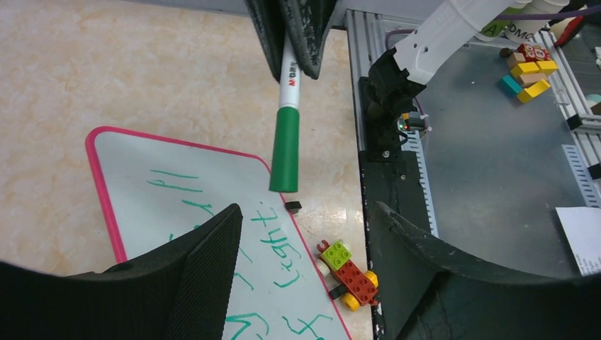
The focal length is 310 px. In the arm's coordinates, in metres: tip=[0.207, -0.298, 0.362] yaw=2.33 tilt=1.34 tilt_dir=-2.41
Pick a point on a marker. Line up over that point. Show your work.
Marker: pixel (285, 149)
Where the gripper would land: (281, 278)
Error right in the image: about -0.011 m
Error up in the image: about 0.019 m
Image right, in the arm's axes = (cos(yaw), sin(yaw)) = (cos(2.33), sin(2.33)) = (-0.688, 0.725)
Image up, in the arm's axes = (-sin(yaw), cos(yaw)) = (-0.725, -0.688)
Move = error right * image right + error up * image up = -0.011 * (-0.688, 0.725) + 0.019 * (-0.725, -0.688) = (-0.006, -0.021) m
Target = tip + move = (0.207, -0.298) + (-0.006, -0.021) = (0.201, -0.319) m
Distance to move = sqrt((-0.006)^2 + (-0.021)^2) = 0.022 m
Lined up to begin with (within 0.02 m)? 0.022 >= 0.02, so no
